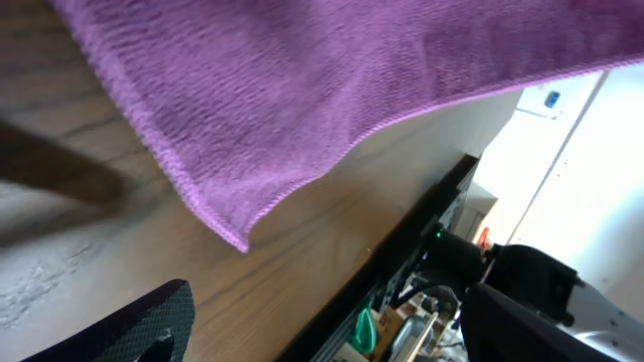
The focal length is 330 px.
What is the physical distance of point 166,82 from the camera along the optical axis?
9.0cm

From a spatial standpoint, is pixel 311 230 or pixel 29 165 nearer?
pixel 29 165

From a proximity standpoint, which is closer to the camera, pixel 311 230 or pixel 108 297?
pixel 108 297

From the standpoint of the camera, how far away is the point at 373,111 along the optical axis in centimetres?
16.2

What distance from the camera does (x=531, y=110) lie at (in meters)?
3.244

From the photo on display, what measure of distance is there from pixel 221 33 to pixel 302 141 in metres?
0.054

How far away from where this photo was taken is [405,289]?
37.9 centimetres

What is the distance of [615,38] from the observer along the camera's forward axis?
0.474 ft

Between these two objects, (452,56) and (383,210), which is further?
(383,210)

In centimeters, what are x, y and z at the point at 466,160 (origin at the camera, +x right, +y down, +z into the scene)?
(22.9, -3.4, 52.6)

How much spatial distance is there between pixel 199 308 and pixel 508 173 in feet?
12.952

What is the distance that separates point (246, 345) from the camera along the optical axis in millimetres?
208

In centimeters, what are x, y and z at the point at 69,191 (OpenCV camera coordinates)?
(-6.7, 0.3, 8.5)

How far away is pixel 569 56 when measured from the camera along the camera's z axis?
0.150 meters

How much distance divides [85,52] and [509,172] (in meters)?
4.010

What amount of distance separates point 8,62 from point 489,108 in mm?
572

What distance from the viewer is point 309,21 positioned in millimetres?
123

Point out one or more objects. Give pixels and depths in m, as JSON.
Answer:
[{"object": "cloth", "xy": [301, 91], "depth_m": 0.132}]
